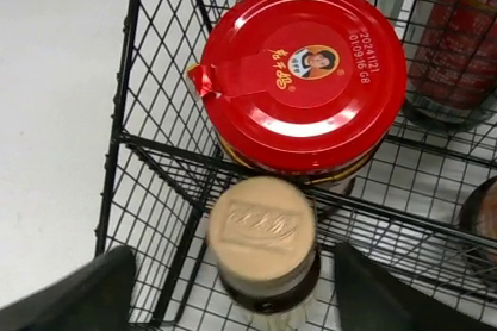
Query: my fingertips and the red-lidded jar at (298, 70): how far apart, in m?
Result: 0.061
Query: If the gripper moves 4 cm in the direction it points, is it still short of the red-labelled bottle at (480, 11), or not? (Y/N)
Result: Y
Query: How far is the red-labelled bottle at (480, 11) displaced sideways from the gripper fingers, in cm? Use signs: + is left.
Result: -8.4
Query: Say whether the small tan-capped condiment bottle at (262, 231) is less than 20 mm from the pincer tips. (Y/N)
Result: N
